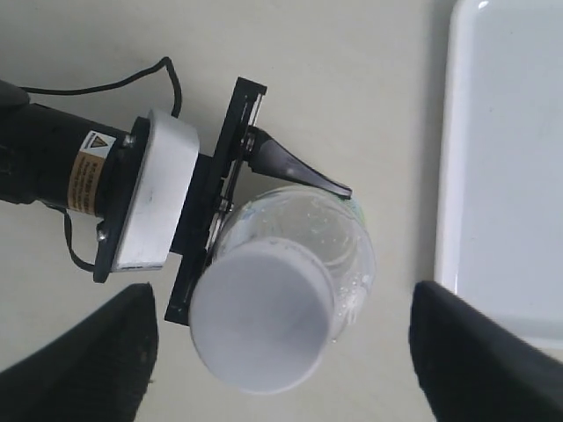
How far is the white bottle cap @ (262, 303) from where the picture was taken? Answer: 11.4cm
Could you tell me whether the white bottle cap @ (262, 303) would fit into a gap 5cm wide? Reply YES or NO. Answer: YES
